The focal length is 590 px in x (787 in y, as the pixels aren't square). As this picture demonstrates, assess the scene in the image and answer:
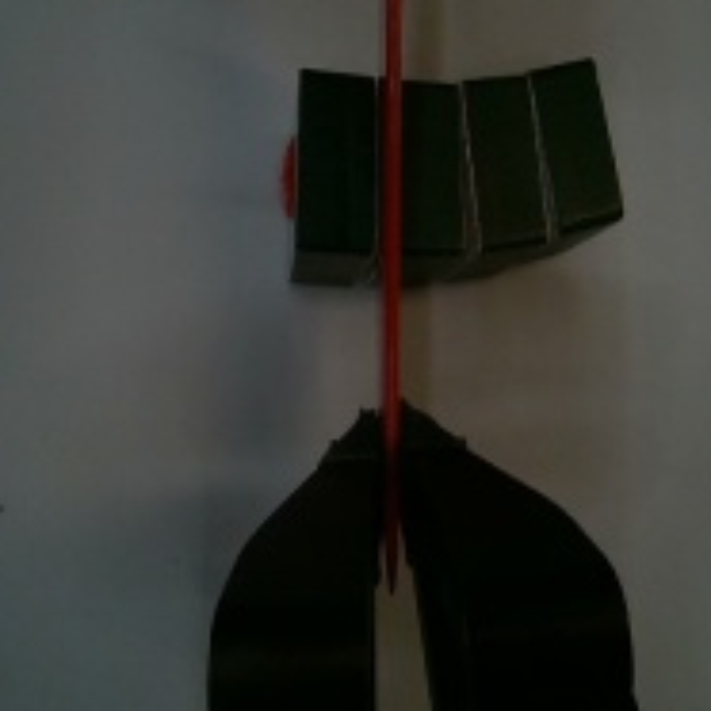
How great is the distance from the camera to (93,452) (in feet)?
0.557

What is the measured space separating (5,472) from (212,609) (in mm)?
65

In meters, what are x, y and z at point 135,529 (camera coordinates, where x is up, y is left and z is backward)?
(-0.037, 0.062, -0.169)

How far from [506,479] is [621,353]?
111 millimetres

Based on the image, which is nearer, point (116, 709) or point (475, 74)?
point (116, 709)

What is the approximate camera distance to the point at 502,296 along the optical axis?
187 mm

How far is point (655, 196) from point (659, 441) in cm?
6.2

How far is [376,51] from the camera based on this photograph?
0.623ft

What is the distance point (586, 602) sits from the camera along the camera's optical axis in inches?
2.83

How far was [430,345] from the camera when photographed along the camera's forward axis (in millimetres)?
183

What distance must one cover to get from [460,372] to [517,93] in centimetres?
6.4

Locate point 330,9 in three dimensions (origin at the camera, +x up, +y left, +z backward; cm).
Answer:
(8.4, 0.8, -18.9)

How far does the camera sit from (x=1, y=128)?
176 mm

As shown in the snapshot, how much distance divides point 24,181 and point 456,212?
0.127m

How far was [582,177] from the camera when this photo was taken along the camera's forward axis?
15.2 cm

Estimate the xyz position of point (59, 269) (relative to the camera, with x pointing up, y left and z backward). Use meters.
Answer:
(0.019, 0.087, -0.174)

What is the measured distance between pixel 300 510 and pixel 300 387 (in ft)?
0.277

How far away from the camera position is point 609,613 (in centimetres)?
7.1

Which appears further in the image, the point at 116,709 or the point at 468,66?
the point at 468,66

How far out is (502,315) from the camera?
187 mm
